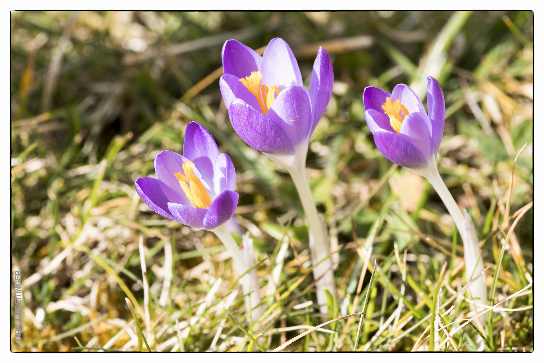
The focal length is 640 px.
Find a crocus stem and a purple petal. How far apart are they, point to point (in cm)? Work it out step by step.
Crocus stem: pixel (465, 235), depth ≈ 26.9 cm
Purple petal: pixel (321, 86), depth ≈ 25.4 cm
Gap across the image ≈ 8.6 cm
Depth gap = 26.9 - 25.4 = 1.5 cm
Total distance = sqrt(gap across the image^2 + depth gap^2) = sqrt(8.6^2 + 1.5^2) = 8.7 cm
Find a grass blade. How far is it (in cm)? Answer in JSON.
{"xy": [365, 306], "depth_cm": 27.2}
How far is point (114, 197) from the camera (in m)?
0.41
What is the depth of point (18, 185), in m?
0.39
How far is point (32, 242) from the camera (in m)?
0.38
